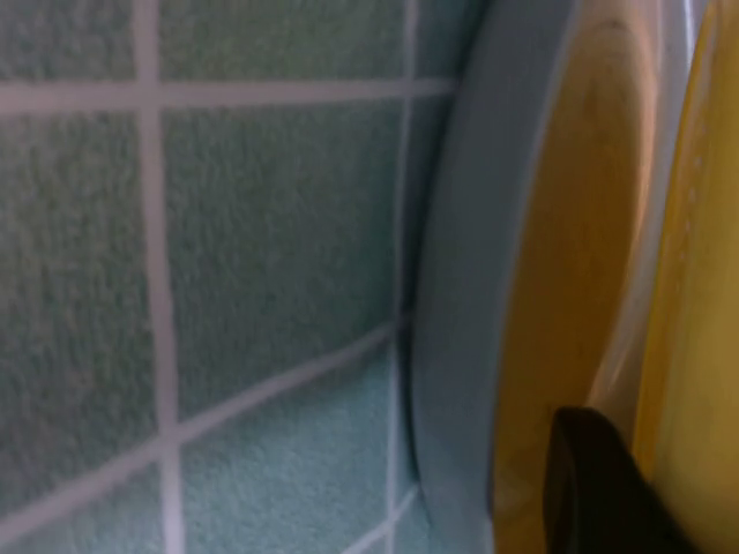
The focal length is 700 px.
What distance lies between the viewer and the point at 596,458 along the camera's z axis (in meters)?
0.10

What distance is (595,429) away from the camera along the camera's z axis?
0.343 ft

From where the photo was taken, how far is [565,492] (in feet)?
0.34

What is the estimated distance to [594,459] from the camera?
9.5cm

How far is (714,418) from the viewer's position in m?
0.09

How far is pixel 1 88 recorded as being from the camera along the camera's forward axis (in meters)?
0.06

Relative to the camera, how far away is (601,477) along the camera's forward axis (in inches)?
3.56

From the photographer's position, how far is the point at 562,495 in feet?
0.34
